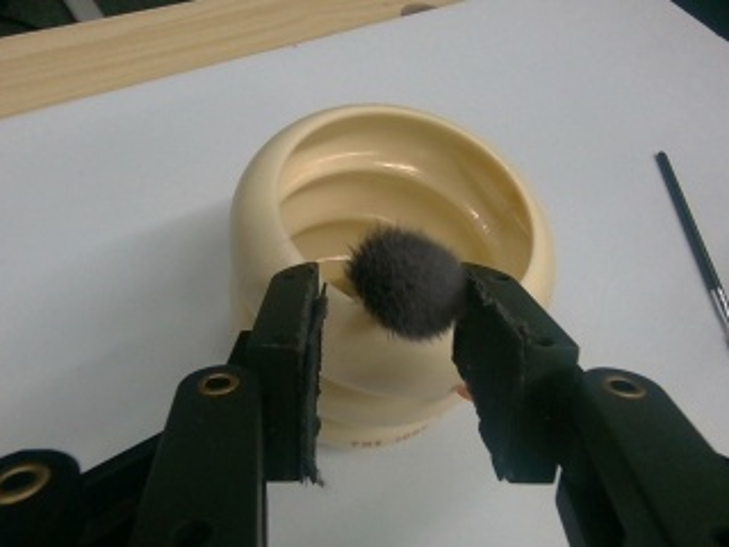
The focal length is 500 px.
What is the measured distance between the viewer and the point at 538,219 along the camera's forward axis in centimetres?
15.4

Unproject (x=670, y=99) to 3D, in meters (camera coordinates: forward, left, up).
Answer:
(0.396, -0.241, 0.137)

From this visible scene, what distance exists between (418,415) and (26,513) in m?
0.12

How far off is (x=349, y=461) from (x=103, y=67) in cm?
28.9

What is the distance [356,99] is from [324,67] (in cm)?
3.4

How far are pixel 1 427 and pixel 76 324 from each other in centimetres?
4.6

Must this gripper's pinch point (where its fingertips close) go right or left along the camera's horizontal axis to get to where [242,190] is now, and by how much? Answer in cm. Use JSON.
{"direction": "left", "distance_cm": 4.1}

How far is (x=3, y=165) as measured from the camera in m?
0.23

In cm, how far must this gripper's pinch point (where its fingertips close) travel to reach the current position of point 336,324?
1.8

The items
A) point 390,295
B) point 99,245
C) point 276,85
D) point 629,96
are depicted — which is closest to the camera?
point 390,295

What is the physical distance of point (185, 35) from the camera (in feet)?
1.13

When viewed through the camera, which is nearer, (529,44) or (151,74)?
(151,74)

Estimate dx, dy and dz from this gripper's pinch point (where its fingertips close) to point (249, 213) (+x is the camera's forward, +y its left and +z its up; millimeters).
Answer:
(23, 37, 24)

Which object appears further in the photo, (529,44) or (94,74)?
(529,44)

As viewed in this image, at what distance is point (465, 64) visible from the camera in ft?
1.18

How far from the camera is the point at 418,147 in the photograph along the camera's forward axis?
7.07 inches

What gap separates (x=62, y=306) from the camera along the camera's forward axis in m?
0.21

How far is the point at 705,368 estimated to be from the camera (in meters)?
0.27

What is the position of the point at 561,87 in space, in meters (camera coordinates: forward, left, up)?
(0.371, -0.146, 0.138)

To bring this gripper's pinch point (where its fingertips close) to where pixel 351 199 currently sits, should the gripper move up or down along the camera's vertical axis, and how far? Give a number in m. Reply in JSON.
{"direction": "up", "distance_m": 0.038}

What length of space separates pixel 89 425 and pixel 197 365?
0.04 metres

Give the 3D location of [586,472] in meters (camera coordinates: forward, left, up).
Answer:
(0.067, -0.030, -0.027)

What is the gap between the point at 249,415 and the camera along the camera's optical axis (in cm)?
6.4

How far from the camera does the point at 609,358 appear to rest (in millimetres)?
255

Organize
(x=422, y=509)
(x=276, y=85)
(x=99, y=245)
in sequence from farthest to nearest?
1. (x=276, y=85)
2. (x=99, y=245)
3. (x=422, y=509)

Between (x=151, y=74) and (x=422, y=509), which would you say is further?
(x=151, y=74)

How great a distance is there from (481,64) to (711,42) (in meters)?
0.26
